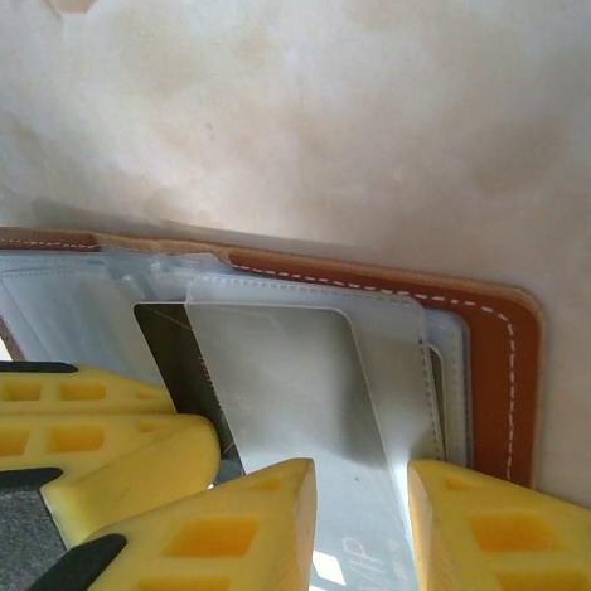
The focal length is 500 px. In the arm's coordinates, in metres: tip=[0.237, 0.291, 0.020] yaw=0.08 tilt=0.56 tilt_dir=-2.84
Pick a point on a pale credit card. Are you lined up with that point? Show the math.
Pale credit card: at (299, 390)
Where the gripper would land: (376, 465)
Error right in the picture ≈ -0.017 m
Error up in the picture ≈ 0.013 m
Picture right, in the arm's axes = (cos(yaw), sin(yaw)) = (cos(0.08), sin(0.08)) = (0.997, 0.080)
Picture up, in the arm's axes = (-sin(yaw), cos(yaw)) = (-0.080, 0.997)
Move = error right · picture right + error up · picture up = -0.017 · (0.997, 0.080) + 0.013 · (-0.080, 0.997) = (-0.018, 0.012) m
New position = tip + move = (0.237, 0.291) + (-0.018, 0.012) = (0.219, 0.303) m
Length of the move = √((-0.018)² + 0.012²) = 0.022 m
Lined up (within 0.02 m)? 0.022 ≥ 0.02, so no
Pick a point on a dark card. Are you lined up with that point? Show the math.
Dark card: at (163, 345)
Where the gripper would land: (376, 465)
Error right in the picture ≈ -0.052 m
Error up in the picture ≈ 0.011 m
Picture right, in the arm's axes = (cos(yaw), sin(yaw)) = (cos(0.08), sin(0.08)) = (0.997, 0.080)
Picture up, in the arm's axes = (-sin(yaw), cos(yaw)) = (-0.080, 0.997)
Move = error right · picture right + error up · picture up = -0.052 · (0.997, 0.080) + 0.011 · (-0.080, 0.997) = (-0.053, 0.007) m
New position = tip + move = (0.237, 0.291) + (-0.053, 0.007) = (0.184, 0.298) m
Length of the move = √((-0.053)² + 0.007²) = 0.053 m
Lined up (within 0.02 m)? 0.053 ≥ 0.02, so no
